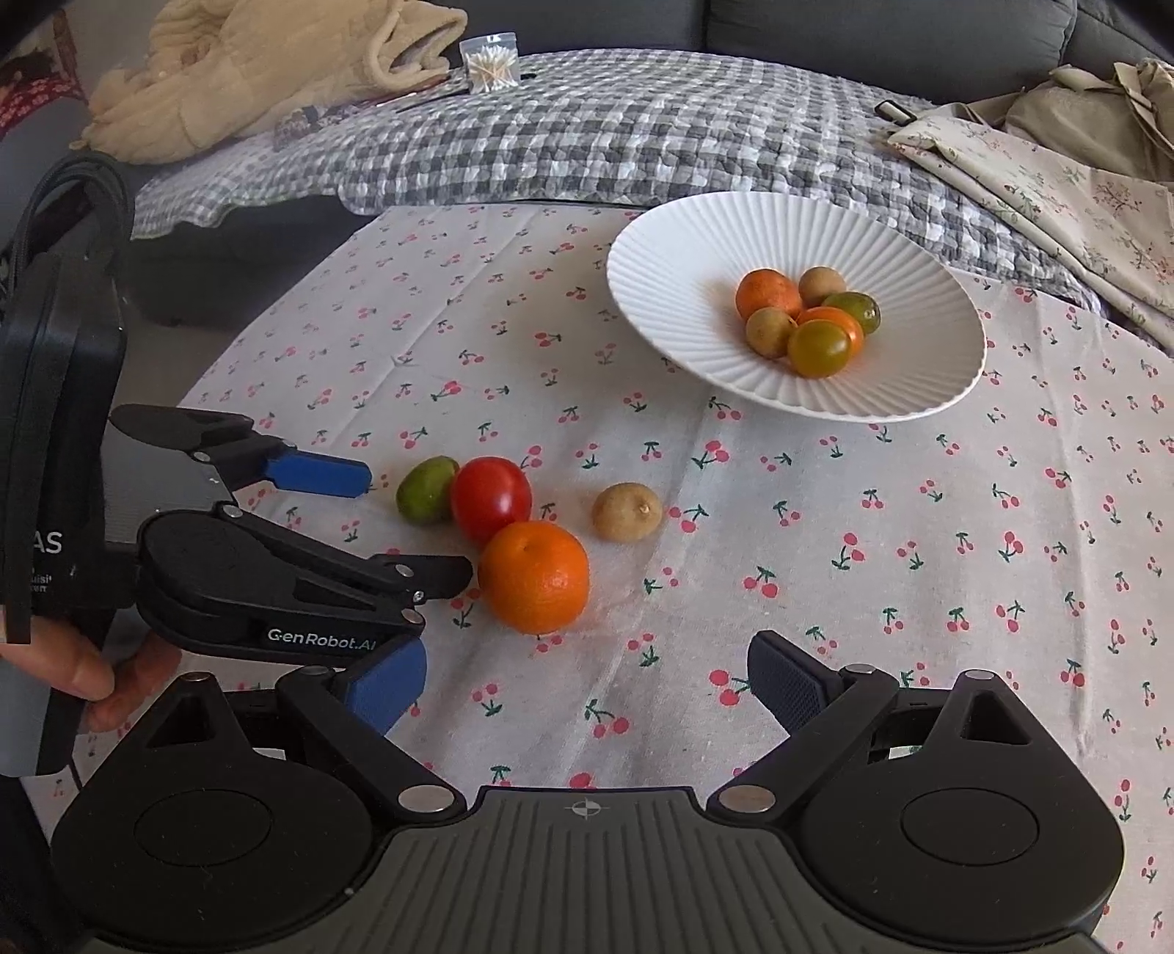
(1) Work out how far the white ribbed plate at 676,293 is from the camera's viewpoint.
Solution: 28.8 centimeters
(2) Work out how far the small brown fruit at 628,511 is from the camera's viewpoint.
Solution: 21.9 centimeters
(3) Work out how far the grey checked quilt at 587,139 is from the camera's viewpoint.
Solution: 40.5 centimeters
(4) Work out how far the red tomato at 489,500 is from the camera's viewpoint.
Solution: 22.3 centimeters
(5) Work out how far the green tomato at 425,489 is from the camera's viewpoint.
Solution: 24.0 centimeters
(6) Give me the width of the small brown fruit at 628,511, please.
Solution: 3.0 centimeters
